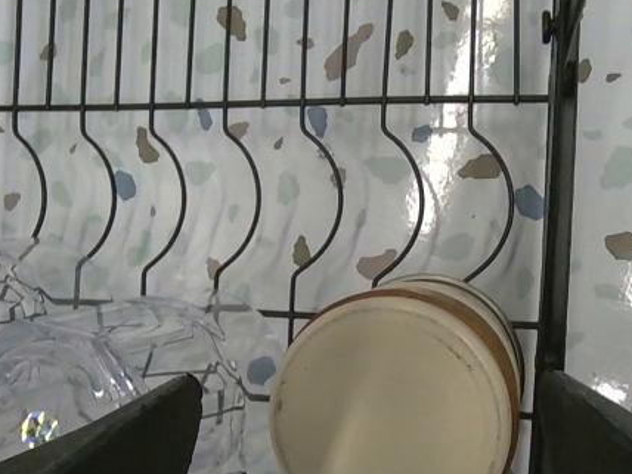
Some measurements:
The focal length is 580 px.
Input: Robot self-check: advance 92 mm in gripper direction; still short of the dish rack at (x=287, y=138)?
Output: yes
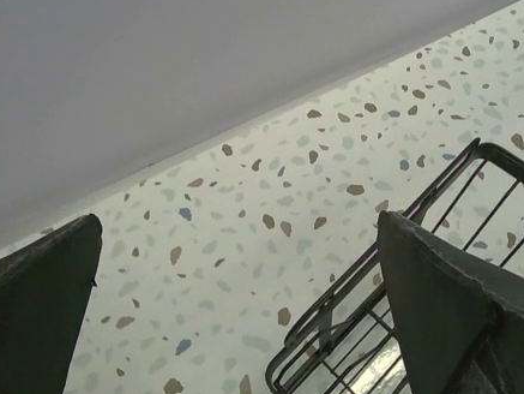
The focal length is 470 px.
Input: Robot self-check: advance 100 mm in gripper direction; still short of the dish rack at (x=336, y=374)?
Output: no
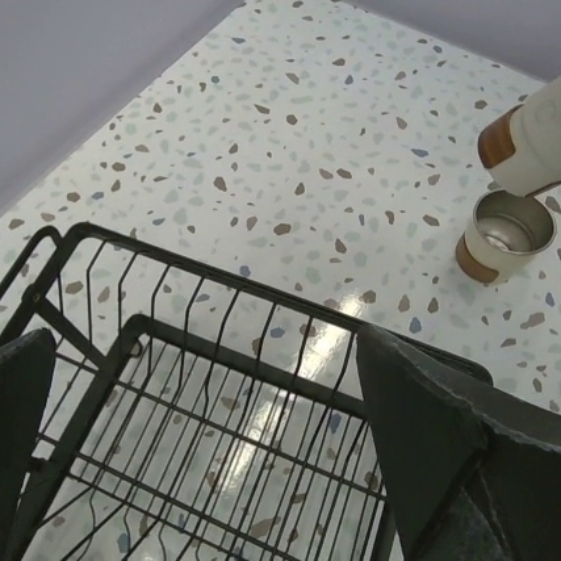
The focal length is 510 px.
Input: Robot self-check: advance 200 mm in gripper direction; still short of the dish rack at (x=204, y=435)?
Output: no
